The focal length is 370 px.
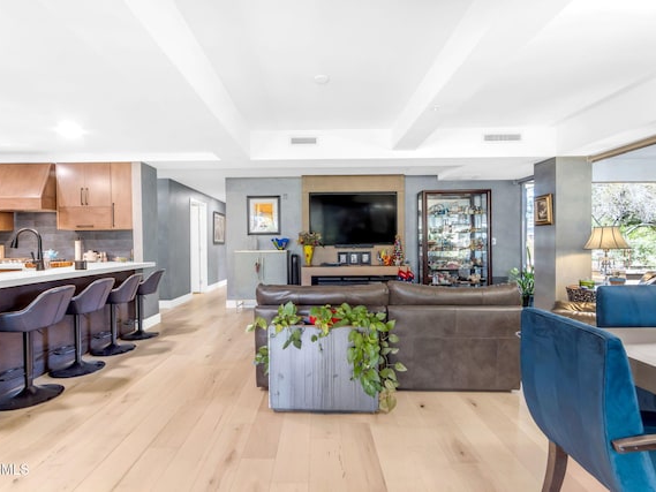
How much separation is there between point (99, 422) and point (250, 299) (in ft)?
12.7

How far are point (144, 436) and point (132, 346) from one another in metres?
1.91

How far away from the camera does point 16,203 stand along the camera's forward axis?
472 cm

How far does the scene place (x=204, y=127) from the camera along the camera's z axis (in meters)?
3.49

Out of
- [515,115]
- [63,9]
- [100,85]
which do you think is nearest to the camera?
[63,9]

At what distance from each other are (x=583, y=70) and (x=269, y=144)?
3295 millimetres

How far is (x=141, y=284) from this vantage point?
4.10 m

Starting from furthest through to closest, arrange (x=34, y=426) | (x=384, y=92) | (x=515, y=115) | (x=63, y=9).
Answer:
(x=515, y=115), (x=384, y=92), (x=34, y=426), (x=63, y=9)

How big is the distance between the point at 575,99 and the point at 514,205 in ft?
10.0

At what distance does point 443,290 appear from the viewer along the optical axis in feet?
9.25

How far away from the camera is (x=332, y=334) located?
2.39 m

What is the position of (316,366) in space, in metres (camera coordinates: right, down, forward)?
(-0.08, 0.79, 2.40)

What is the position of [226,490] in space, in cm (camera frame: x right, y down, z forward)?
(-47, 113, 168)

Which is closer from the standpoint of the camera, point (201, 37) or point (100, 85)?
point (201, 37)

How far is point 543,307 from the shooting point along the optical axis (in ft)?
16.7

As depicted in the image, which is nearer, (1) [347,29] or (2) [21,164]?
(1) [347,29]

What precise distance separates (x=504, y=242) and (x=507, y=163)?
80.1 inches

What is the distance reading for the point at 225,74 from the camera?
9.97 ft

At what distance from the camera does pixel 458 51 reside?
2466 millimetres

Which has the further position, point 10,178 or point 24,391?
point 10,178

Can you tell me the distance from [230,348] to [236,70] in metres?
2.72

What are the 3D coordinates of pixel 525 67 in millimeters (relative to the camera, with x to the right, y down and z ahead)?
(1596, -1451, 3045)

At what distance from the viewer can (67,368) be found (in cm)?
315
